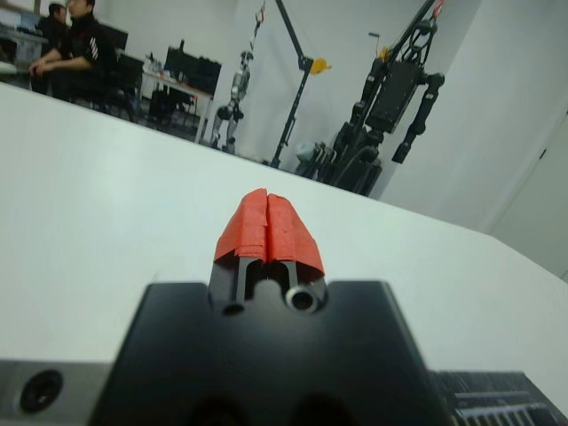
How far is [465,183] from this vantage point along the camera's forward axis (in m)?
2.43

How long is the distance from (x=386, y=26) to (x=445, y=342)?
10.608 feet

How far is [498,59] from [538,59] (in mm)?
351

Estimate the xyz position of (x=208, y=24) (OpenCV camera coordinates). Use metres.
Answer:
(-0.648, -2.183, 2.917)

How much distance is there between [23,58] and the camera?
1982mm

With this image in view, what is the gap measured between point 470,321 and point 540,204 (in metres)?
2.76

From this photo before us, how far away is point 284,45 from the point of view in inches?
100.02

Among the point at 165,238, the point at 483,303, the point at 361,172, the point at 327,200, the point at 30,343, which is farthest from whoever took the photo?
the point at 361,172

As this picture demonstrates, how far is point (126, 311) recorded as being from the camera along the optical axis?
164mm

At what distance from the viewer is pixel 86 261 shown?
0.19m

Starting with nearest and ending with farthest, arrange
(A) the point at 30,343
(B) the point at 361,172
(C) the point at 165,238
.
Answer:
(A) the point at 30,343 → (C) the point at 165,238 → (B) the point at 361,172

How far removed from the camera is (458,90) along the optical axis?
216.2cm

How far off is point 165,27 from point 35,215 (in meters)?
3.61

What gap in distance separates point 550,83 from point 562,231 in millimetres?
1232

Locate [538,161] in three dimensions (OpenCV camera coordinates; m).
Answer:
(2.426, -0.556, 2.323)

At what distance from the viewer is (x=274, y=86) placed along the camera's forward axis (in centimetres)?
269.1

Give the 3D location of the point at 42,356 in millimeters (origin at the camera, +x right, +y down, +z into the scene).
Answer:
(-106, 63, 123)

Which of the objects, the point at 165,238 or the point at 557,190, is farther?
the point at 557,190

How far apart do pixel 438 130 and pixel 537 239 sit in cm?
118.1

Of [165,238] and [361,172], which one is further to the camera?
[361,172]

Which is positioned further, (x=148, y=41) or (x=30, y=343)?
(x=148, y=41)

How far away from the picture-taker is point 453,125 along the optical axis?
7.443 ft

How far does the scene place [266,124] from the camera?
2.85 meters
